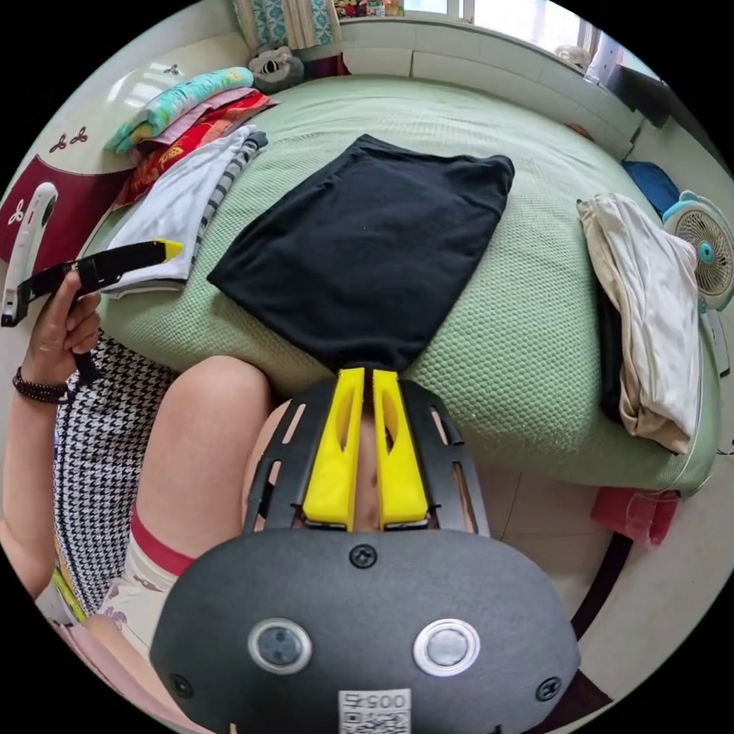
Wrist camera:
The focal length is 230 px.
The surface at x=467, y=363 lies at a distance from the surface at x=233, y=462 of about 0.245 metres.
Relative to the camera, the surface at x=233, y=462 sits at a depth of 0.183 metres.
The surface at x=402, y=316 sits 0.227 metres from the camera.
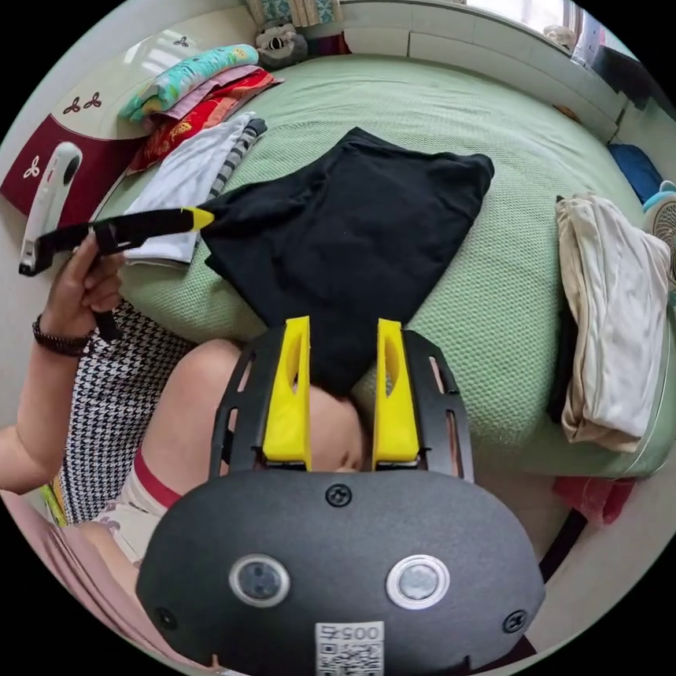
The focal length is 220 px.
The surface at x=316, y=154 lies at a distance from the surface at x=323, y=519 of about 0.478 metres.
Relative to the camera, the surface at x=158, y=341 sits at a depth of 0.594 metres.
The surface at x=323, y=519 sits 0.042 metres from the camera.
